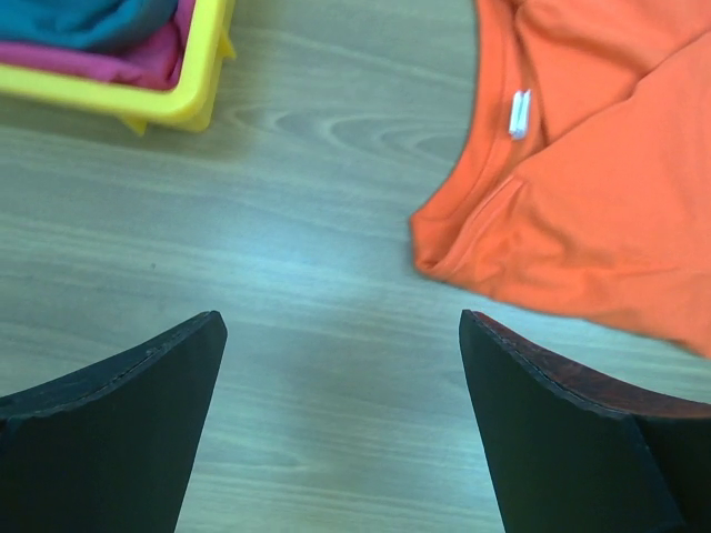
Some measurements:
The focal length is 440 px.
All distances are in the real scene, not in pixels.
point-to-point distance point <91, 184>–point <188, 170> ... 61 mm
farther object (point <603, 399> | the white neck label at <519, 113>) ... the white neck label at <519, 113>
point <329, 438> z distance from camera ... 268 mm
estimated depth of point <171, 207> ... 274 mm
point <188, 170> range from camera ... 276 mm
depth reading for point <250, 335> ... 271 mm
